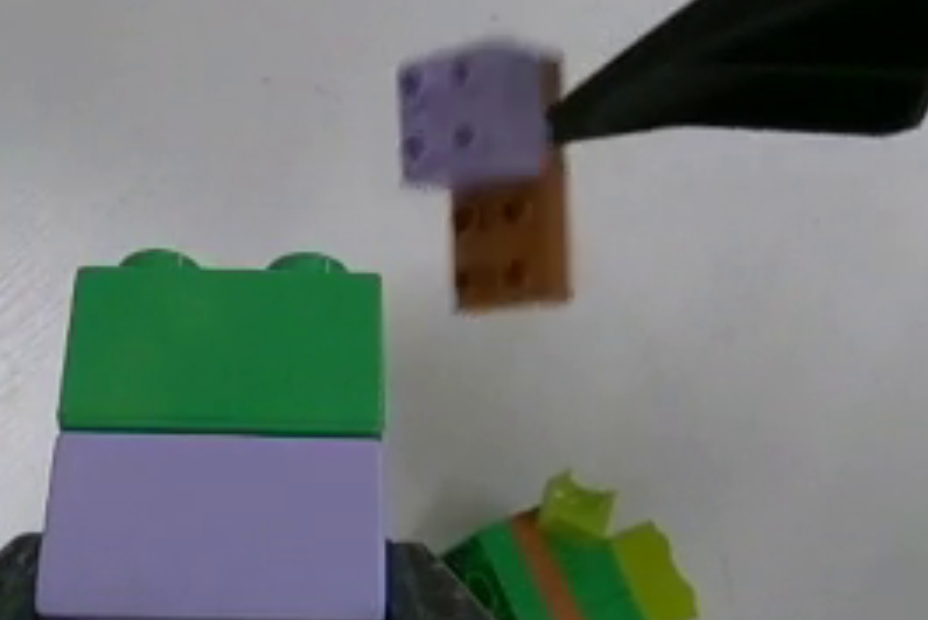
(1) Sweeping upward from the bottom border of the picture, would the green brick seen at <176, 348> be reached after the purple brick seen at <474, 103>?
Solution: No
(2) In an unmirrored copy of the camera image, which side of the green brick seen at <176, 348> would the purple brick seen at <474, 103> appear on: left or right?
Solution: Right
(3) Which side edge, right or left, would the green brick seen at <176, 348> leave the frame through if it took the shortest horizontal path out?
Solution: Left
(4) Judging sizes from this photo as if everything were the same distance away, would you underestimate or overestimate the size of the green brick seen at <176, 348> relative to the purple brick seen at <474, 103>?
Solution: Overestimate
